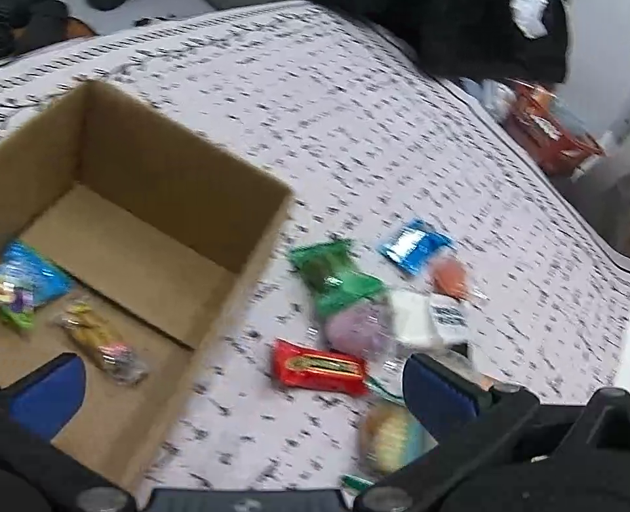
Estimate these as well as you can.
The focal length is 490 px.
(1) How much extra depth does the red bar at column 320, row 365 have over the blue-green packet at column 18, row 283?
[A] 2.6 in
[B] 4.6 in
[C] 8.1 in
Solution: [A] 2.6 in
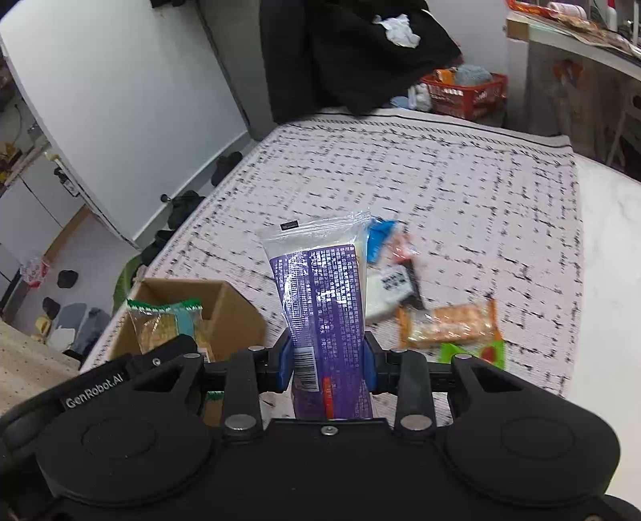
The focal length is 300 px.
(2) How much extra depth does the bed at column 460, row 184 have over pixel column 288, row 251?
[A] 22.6 in
[B] 4.8 in
[C] 2.2 in
[D] 10.4 in
Solution: [D] 10.4 in
